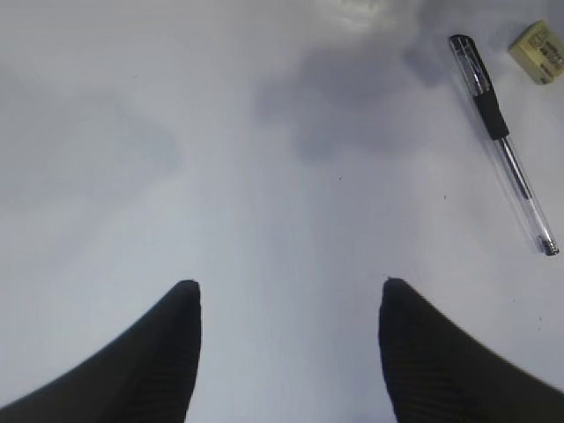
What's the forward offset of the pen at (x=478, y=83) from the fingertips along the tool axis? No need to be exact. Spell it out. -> seventeen centimetres
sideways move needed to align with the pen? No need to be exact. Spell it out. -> right by twelve centimetres
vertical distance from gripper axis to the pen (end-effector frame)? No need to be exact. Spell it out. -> up by four centimetres
